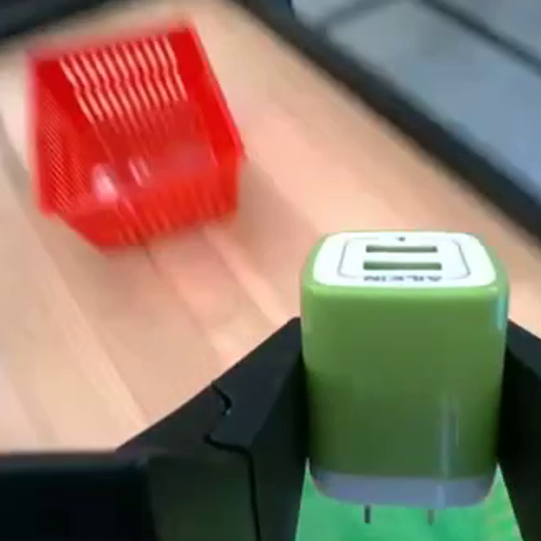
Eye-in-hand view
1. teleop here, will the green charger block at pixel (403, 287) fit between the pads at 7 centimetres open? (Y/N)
Y.
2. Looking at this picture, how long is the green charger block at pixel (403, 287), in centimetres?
4.6 centimetres end to end.
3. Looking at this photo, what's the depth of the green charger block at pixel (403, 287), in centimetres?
Maybe 7.8 centimetres.
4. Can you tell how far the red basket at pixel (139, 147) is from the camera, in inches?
Looks like 15.1 inches.
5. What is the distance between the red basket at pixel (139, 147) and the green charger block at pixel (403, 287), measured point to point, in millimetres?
About 354 millimetres apart.
